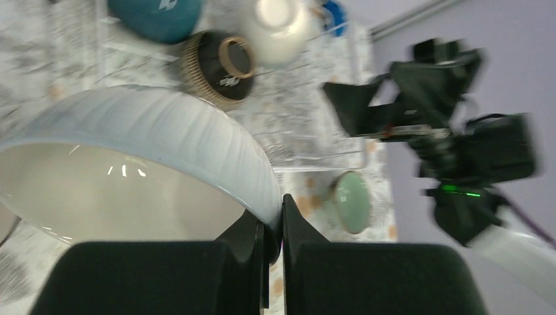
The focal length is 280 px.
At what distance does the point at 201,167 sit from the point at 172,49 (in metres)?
0.358

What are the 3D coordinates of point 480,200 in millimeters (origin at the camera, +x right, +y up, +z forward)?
(251, -50, 347)

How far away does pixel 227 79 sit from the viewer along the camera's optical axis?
13.78 inches

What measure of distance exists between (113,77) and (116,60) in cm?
2.2

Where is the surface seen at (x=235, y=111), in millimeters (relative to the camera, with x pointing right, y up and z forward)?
(-71, 77, 451)

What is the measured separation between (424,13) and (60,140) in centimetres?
89.9

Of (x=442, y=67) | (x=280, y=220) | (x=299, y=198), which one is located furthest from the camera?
(x=299, y=198)

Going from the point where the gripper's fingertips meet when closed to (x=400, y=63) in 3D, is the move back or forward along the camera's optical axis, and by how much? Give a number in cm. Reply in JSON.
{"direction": "forward", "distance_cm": 9.9}

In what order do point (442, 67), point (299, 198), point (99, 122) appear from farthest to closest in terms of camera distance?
point (299, 198) → point (442, 67) → point (99, 122)

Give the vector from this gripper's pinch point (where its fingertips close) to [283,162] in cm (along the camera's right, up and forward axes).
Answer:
(1.0, 1.5, 36.2)

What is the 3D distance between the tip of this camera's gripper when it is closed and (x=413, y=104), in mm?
185

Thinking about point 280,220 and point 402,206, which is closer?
point 280,220

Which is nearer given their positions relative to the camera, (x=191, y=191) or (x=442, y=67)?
(x=191, y=191)

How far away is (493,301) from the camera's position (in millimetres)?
691

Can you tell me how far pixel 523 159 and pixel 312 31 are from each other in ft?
1.547

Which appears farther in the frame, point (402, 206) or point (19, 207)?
point (402, 206)

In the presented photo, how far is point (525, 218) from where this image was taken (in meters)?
0.351

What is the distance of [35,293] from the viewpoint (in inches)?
10.33

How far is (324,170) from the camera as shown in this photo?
1.942 feet

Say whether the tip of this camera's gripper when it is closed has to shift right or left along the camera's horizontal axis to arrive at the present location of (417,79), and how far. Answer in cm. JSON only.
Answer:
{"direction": "right", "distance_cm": 13.0}

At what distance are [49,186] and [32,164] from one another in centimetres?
1.7

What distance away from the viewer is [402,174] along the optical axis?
0.823m

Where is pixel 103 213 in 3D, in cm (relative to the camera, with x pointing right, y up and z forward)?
(-10.0, -3.0, 15.9)

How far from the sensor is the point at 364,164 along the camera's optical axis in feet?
2.315

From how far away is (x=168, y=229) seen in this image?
0.172 metres

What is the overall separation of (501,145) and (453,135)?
47 mm

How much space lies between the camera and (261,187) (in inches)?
4.26
